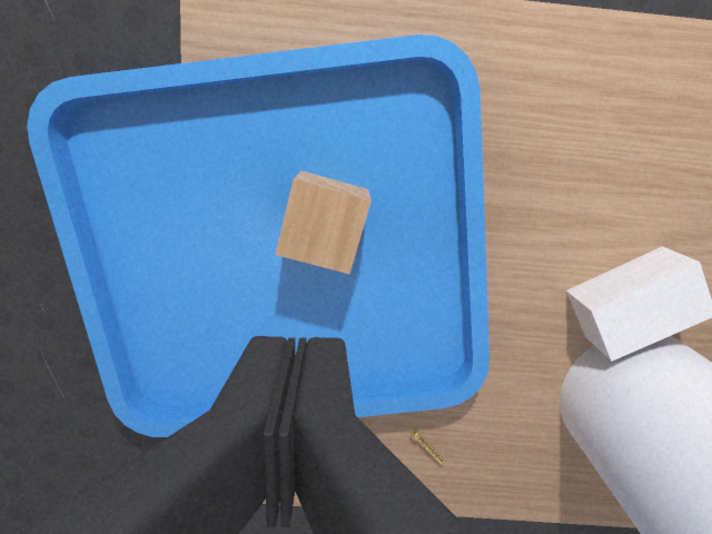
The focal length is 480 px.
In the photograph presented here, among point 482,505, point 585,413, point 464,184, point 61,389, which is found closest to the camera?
point 464,184

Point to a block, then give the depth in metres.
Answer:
(323, 221), 0.188 metres

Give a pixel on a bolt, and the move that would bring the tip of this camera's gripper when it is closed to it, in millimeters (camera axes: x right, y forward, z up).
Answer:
[426,446], offset (50, 150, -71)

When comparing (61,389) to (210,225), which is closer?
(210,225)

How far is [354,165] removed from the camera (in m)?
0.21

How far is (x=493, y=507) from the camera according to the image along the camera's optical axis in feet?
0.89

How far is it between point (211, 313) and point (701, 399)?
208 millimetres

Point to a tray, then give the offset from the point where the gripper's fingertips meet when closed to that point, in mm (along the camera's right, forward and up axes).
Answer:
[211,206], offset (-52, 111, 51)

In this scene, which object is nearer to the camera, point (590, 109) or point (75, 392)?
point (590, 109)

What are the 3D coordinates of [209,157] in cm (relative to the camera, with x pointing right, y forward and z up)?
(-6.4, 21.0, 4.8)

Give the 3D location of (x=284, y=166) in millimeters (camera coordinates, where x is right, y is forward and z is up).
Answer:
(-31, 212, 44)

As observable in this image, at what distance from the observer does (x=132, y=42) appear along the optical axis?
199mm

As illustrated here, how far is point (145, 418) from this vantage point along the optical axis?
23.5 centimetres

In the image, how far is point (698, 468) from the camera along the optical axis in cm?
16.3

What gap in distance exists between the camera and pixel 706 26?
0.20 meters

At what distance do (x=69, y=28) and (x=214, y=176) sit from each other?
0.265ft

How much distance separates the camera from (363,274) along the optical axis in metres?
0.23

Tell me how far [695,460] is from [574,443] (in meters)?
0.10

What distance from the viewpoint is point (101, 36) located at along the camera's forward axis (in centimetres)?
19.8

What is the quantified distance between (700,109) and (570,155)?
0.189ft
